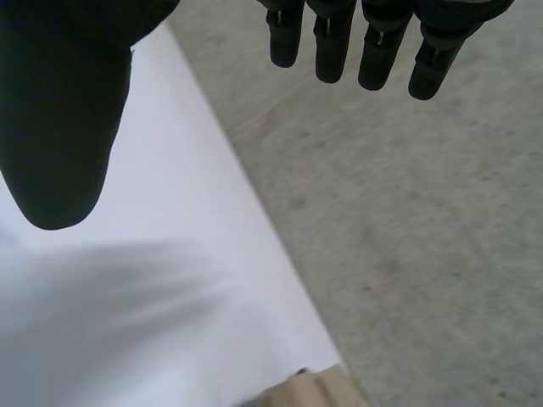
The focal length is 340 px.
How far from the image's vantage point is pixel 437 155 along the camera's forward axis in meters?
0.58

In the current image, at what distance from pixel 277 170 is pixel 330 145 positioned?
0.382ft

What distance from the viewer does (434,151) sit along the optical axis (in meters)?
0.58

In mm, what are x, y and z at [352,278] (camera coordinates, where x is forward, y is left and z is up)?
(618, -155, -144)

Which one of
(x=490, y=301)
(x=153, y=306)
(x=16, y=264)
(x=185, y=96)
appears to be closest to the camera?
(x=16, y=264)

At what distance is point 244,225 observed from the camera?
54.8 centimetres

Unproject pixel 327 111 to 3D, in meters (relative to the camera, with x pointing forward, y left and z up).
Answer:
(0.658, -0.115, 0.176)

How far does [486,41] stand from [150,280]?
0.65 m

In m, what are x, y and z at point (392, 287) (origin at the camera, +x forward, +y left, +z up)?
(0.592, -0.220, -0.155)

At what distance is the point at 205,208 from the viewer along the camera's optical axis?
1.504ft

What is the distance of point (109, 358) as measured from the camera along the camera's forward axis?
0.22 meters

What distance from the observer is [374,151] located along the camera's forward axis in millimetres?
619

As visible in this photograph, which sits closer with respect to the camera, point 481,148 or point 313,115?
point 481,148

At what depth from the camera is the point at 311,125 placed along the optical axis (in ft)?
2.19

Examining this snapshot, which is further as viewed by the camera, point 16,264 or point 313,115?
point 313,115

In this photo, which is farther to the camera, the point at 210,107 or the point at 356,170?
the point at 210,107

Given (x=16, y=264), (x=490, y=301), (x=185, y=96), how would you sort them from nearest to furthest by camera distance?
(x=16, y=264) → (x=490, y=301) → (x=185, y=96)

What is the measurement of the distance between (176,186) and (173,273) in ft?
0.44

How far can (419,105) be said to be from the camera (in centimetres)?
59.7

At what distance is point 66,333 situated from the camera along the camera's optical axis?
0.674ft

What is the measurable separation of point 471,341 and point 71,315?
1.921 feet

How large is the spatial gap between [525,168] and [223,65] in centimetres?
61.4

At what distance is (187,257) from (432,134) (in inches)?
18.61
